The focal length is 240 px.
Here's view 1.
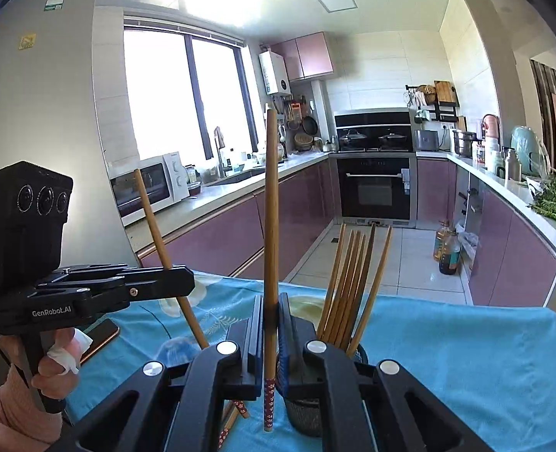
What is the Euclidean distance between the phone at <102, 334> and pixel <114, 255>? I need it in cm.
23.6
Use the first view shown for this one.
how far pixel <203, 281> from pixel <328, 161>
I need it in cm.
213.1
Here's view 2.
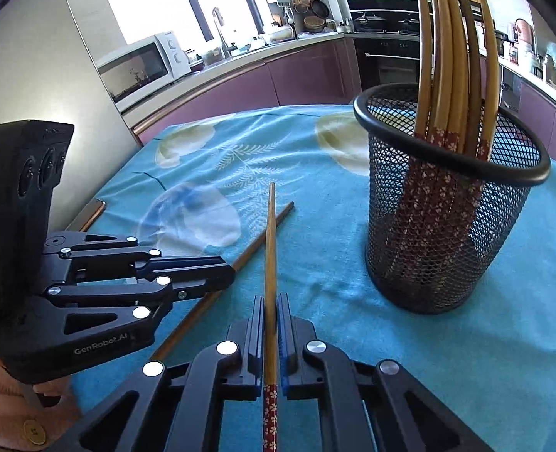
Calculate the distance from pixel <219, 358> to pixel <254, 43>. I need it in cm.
201.5
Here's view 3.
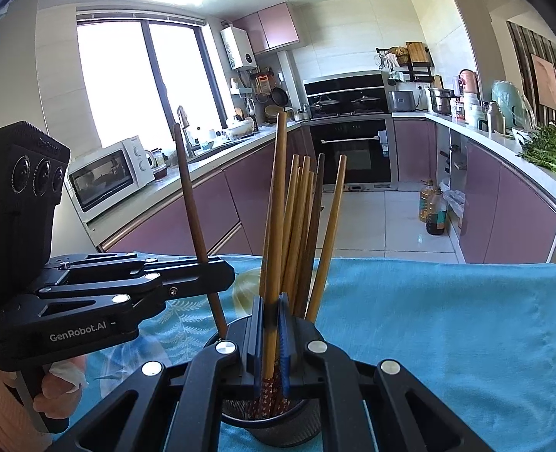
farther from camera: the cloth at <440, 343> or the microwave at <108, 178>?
microwave
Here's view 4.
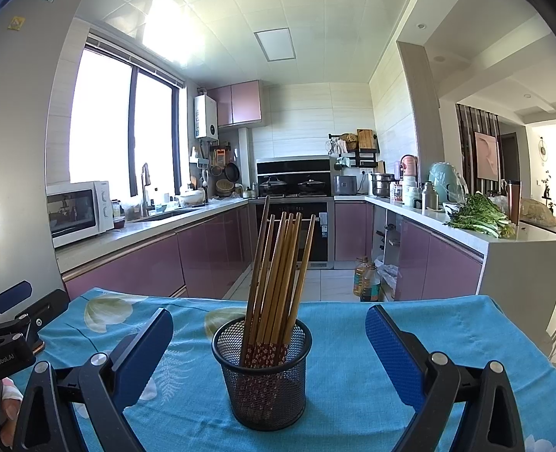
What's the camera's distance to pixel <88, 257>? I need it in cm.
59.0
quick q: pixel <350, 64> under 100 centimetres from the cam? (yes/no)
no
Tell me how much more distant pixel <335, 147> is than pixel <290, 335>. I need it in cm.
254.5
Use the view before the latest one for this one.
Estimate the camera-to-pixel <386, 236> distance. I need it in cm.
158.8
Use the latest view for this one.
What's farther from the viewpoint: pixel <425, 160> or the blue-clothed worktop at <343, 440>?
pixel <425, 160>
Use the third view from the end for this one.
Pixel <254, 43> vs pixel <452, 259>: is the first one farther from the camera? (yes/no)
yes
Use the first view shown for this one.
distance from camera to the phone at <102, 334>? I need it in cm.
34.9
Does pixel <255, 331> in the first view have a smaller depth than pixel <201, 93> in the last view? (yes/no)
yes
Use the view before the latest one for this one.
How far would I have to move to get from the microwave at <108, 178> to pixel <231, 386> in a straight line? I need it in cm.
99.5
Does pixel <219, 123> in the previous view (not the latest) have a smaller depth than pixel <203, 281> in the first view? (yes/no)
no
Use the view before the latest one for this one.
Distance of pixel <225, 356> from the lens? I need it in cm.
6.7
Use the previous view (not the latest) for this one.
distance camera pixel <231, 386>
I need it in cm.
5.9
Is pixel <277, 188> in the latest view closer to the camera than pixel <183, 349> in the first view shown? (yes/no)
no
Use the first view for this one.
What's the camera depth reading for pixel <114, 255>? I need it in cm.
51.9
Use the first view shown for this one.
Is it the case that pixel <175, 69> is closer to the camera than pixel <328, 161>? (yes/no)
yes
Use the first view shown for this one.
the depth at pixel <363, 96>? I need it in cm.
236.9
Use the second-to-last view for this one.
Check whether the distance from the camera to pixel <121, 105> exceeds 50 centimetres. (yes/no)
yes
